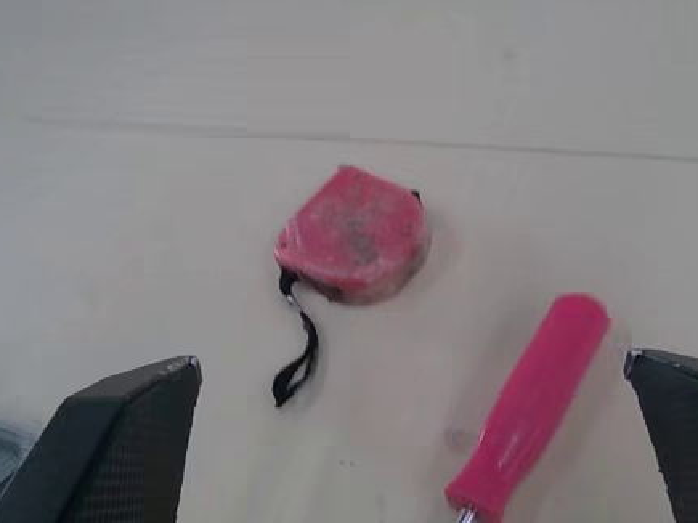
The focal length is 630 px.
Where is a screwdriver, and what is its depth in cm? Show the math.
Position in the image: (536, 393)
Endpoints: (446, 486), (501, 517)
Size in pixels = sqrt((501 - 446)**2 + (517 - 486)**2) = 63 px
Actual size ~ 1.9 cm
Distance from the camera = focal length * actual size / size in pixels = 630 * 1.9 / 63 = 19.0 cm
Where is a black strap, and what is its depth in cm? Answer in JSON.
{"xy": [283, 389], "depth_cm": 24.1}
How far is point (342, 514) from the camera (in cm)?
21.1
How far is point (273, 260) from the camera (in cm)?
28.8
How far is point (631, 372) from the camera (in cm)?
10.2
